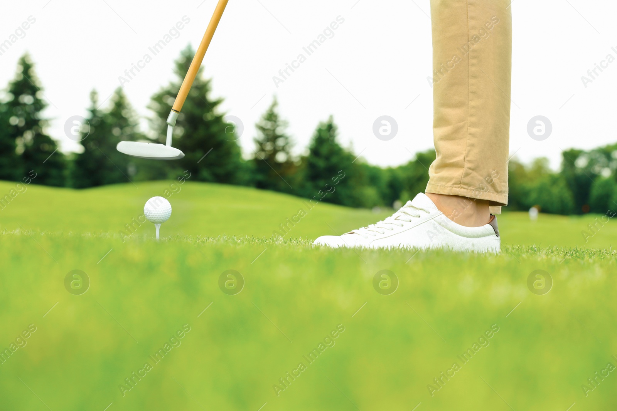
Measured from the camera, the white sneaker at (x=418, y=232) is 786 mm away.
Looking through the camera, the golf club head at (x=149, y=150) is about 933 mm away.
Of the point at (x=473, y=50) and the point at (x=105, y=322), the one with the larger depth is the point at (x=473, y=50).
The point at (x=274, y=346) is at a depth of 455 mm.
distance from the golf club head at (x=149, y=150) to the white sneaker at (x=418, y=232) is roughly 462 mm
